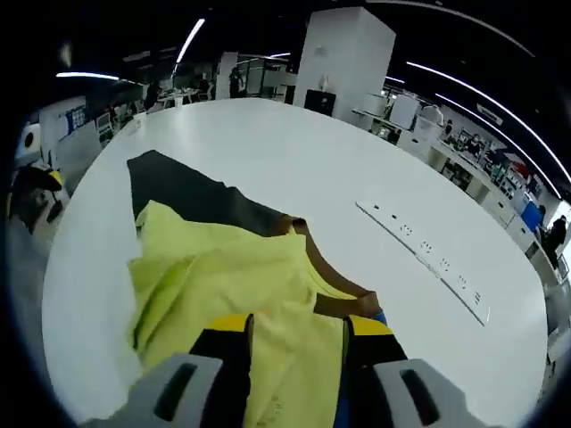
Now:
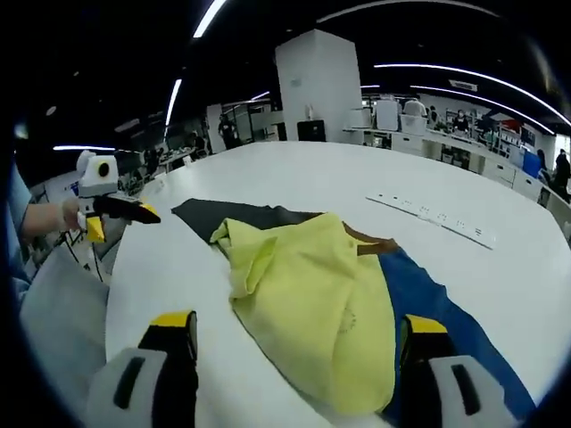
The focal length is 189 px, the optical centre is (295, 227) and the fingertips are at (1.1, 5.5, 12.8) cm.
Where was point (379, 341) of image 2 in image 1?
out of view
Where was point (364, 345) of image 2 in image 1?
out of view
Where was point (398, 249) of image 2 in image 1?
[378, 312]
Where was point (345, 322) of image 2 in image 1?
[266, 415]
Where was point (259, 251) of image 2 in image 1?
[163, 276]
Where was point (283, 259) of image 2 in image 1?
[197, 298]
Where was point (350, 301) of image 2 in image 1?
[280, 386]
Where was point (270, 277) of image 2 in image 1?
[175, 318]
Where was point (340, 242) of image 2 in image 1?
[289, 291]
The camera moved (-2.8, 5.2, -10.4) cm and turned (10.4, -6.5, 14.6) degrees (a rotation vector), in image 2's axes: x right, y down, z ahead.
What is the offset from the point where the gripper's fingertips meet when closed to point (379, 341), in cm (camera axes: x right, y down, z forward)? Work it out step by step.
Same point in image 1: out of view, so can't triangulate
Depth by eye ≈ 13.4 cm
Right of the camera ≈ 7.5 cm
Down from the camera ≈ 10.3 cm
From the fingertips = (right, down, depth) - fingertips = (7.5, 10.3, 13.4) - (1.1, 5.5, 12.8) = (6.4, 4.8, 0.6) cm
Is that point where the fingertips would close? no
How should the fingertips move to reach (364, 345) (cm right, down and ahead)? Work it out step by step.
Same point in image 1: out of view, so can't triangulate
Depth by eye ≈ 13.4 cm
Right of the camera ≈ 6.0 cm
Down from the camera ≈ 10.4 cm
From the fingertips = (right, down, depth) - fingertips = (6.0, 10.4, 13.4) - (1.1, 5.5, 12.8) = (4.9, 4.9, 0.6) cm
Is that point where the fingertips would close? no
